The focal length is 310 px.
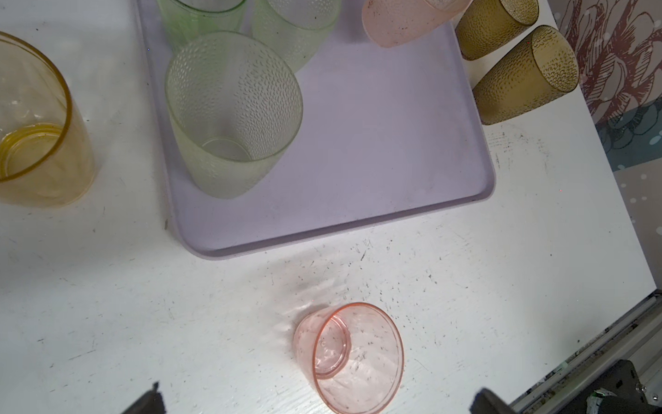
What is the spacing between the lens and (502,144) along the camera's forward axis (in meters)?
0.452

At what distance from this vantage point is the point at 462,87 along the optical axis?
434 millimetres

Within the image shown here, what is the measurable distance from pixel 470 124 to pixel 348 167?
0.649ft

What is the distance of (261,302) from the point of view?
27.4 centimetres

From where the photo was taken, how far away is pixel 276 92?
8.43 inches

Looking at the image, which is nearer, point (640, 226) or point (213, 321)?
point (213, 321)

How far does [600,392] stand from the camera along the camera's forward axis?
1.298 feet

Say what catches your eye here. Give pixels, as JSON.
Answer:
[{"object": "smooth pink glass", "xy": [349, 359]}]

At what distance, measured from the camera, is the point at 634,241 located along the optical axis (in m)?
0.529

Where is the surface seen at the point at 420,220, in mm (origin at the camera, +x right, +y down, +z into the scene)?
(102, 16, 366)

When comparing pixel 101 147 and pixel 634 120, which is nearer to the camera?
pixel 101 147

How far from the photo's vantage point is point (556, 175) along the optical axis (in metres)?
0.485

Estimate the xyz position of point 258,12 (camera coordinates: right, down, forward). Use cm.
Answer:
(-5.9, -14.6, 25.9)

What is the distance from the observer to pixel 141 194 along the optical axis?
25.6 cm

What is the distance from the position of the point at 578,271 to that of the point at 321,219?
396mm

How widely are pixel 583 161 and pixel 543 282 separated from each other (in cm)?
22.0

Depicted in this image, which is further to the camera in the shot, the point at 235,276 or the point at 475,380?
the point at 475,380

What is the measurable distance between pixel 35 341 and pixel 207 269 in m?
0.124
